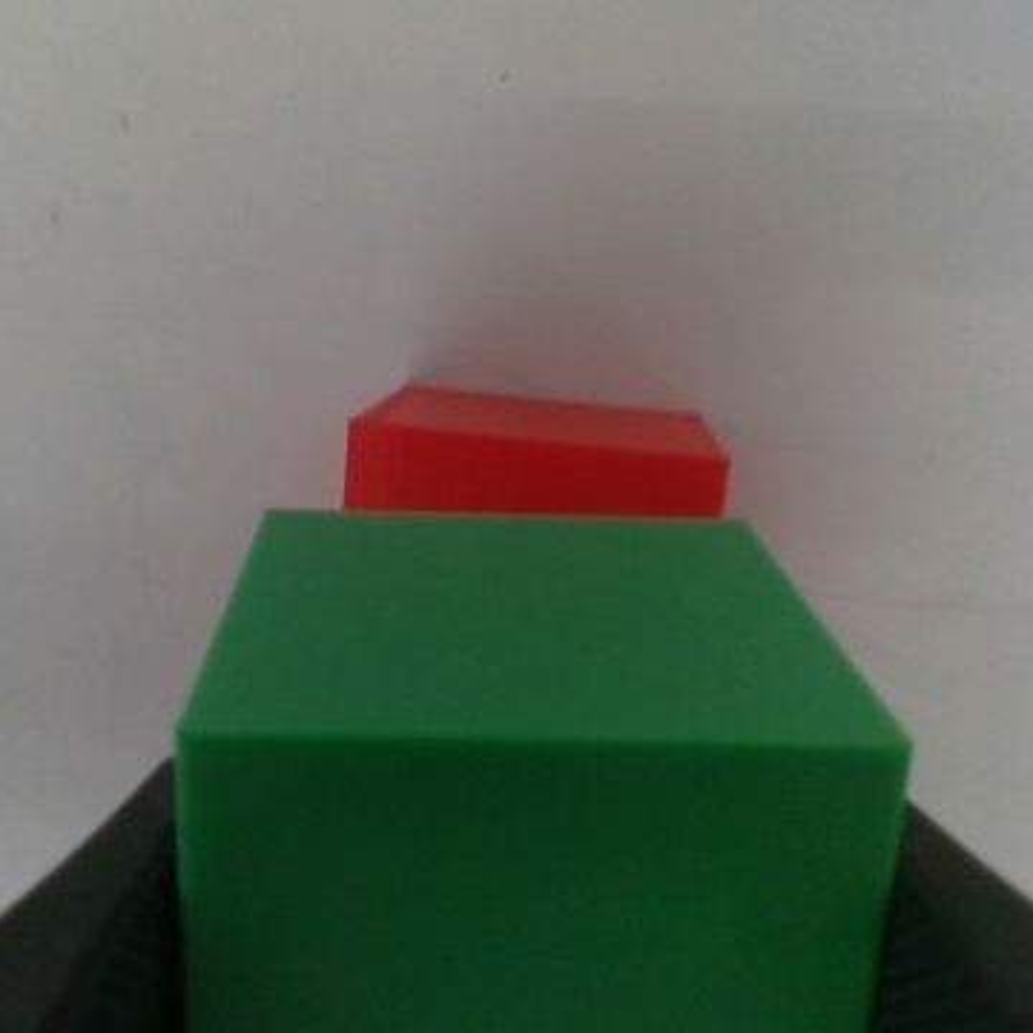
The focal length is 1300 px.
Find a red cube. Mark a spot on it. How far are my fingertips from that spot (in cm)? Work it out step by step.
Where the fingertips would meet: pixel (508, 859), depth ≈ 11.9 cm
Red cube: pixel (451, 449), depth ≈ 17.1 cm
Ahead = object depth - fingertip depth = 17.1 - 11.9 = 5.2 cm
Right of the fingertips ≈ -0.5 cm
Down from the fingertips ≈ -4.0 cm
Straight-line distance = √(ahead² + right² + down²) = √(5.2² + (-0.5)² + (-4.0)²) = 6.6 cm
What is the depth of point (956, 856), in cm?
9.9
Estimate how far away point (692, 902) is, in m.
0.100
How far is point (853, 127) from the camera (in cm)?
19.9
